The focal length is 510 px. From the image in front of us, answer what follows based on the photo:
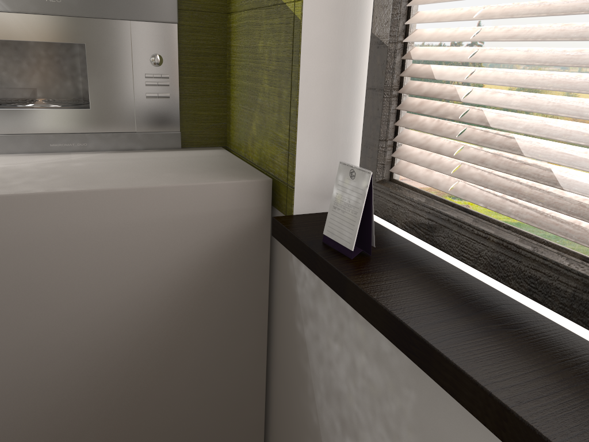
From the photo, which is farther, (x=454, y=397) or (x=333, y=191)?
(x=333, y=191)

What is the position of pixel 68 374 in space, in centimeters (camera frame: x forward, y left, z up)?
(123, 55, -37)

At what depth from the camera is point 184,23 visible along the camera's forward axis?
1533mm

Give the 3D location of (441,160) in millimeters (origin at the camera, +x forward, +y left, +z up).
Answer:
(1034, -298, 123)

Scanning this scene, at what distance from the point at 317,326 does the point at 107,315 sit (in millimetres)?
505

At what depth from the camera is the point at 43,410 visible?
4.05 ft

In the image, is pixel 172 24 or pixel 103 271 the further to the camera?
pixel 172 24

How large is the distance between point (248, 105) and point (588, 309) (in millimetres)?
1037

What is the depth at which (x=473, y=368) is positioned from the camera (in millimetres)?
651

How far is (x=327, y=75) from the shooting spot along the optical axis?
1.17 metres

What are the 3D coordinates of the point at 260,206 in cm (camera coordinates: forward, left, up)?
(130, 9, 4)

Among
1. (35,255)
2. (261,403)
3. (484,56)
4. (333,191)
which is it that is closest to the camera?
(484,56)

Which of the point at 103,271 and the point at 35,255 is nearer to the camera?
the point at 35,255

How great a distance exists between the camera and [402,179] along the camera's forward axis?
9.41m

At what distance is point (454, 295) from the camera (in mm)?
853

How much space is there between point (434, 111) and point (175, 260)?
69 centimetres

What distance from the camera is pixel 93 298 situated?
1202 millimetres

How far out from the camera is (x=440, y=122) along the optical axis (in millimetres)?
1031

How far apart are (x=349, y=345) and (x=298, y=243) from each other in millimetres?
233

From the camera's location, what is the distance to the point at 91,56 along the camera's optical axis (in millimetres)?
1449

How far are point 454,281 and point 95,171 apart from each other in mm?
907

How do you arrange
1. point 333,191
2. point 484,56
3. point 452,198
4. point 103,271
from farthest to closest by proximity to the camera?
point 452,198 > point 103,271 > point 333,191 > point 484,56

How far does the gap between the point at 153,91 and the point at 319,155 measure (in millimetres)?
628
